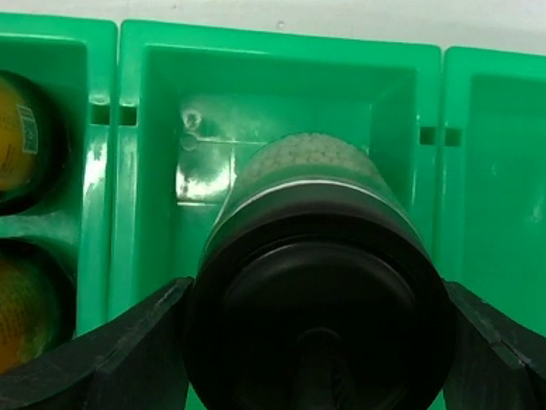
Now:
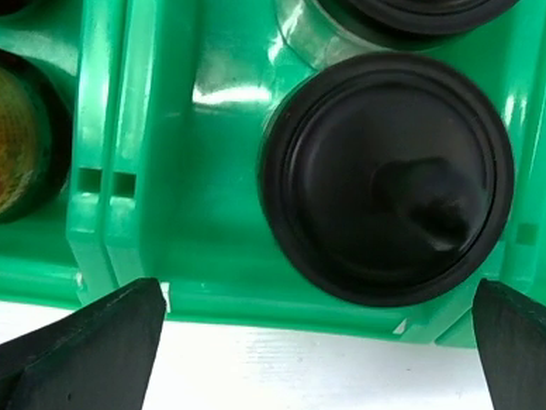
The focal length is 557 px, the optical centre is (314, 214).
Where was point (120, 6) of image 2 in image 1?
[107, 226]
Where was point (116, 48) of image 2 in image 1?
[105, 258]
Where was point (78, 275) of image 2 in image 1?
out of view
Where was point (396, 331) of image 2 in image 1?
out of view
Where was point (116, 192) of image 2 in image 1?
hidden
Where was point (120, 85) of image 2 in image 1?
[110, 284]
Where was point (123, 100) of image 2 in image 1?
[112, 296]
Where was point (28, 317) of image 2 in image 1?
out of view
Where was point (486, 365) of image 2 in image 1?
on the gripper
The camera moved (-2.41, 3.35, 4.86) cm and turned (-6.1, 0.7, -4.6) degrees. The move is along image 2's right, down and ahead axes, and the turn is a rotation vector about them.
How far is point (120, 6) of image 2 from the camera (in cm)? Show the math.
In image 1: (107, 226)
Lens distortion: small
With the camera's turn undone = (107, 226) rotated by (6.1, -0.7, 4.6) degrees = (100, 149)
Disparity in y = 149 - 6 = 143 px
Pixels from centre = 149 - 214 = -65 px
Depth = (focal length * move down - pixels from centre * move ahead) / disparity = (557 * 3.35 - (-65) * 4.86) / 143 = (1865.95 - (-315.9)) / 143 = 2181.85 / 143 = 15.3 cm
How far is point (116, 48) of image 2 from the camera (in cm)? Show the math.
In image 1: (105, 258)
Lens distortion: small
With the camera's turn undone = (105, 258) rotated by (6.1, -0.7, 4.6) degrees = (97, 182)
Disparity in y = 182 - 48 = 134 px
Pixels from centre = 182 - 214 = -32 px
Depth = (focal length * move down - pixels from centre * move ahead) / disparity = (557 * 3.35 - (-32) * 4.86) / 134 = (1865.95 - (-155.52)) / 134 = 2021.47 / 134 = 15.1 cm
